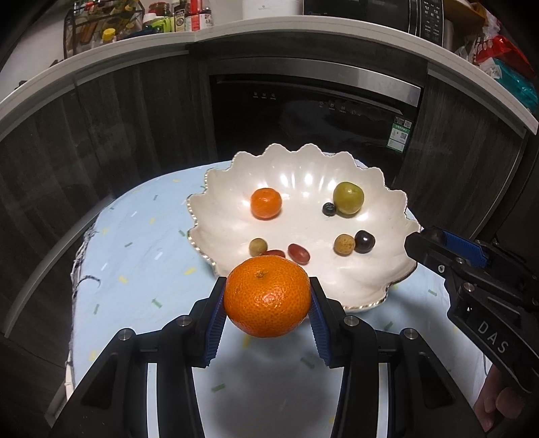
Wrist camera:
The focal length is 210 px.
Input: If a point cloud filter discards everything beyond a cutoff distance, which of the small orange mandarin @ <266, 298> or the green round fruit @ <349, 198> could survive while the other is cut?
Output: the small orange mandarin
Input: To make 'the green round fruit @ <349, 198> is ___ the camera than the small orange mandarin @ <266, 298>' true, which would you put in the blank, closer to or farther from?
Output: farther from
Input: If a robot asked for the item further left, in the camera's view, chose wrongly, which did it take, the small orange mandarin @ <266, 298> or the green round fruit @ <349, 198>?
Output: the green round fruit
Input: If the wrist rolled 180 degrees so the camera is upside down, would the small orange mandarin @ <266, 298> show up to the right or left of the green round fruit @ <349, 198>?
Output: right
